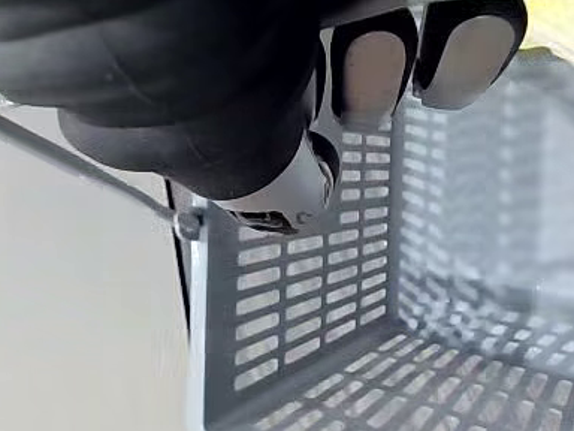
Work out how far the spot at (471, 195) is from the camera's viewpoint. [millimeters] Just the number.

356

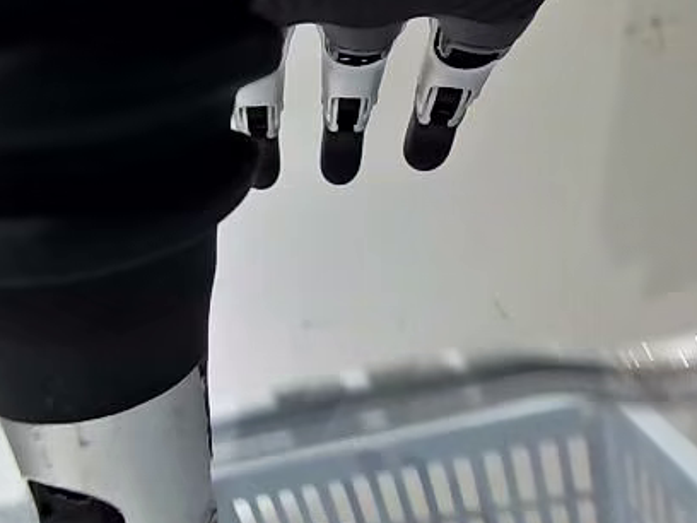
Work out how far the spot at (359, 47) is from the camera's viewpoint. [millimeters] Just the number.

165

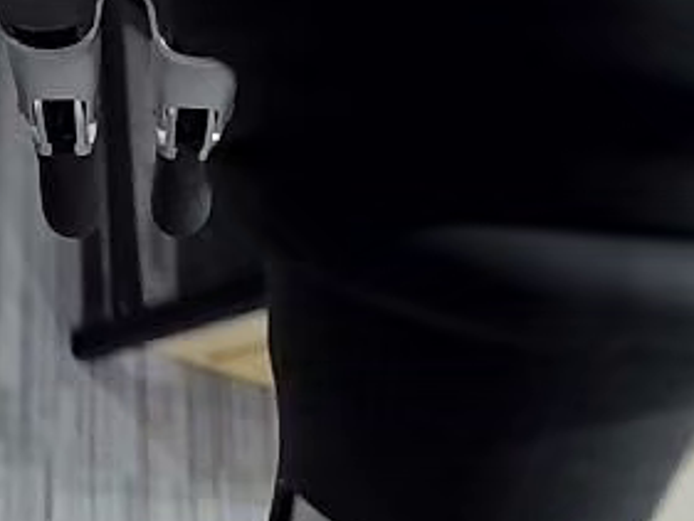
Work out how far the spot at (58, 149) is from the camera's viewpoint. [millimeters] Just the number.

178

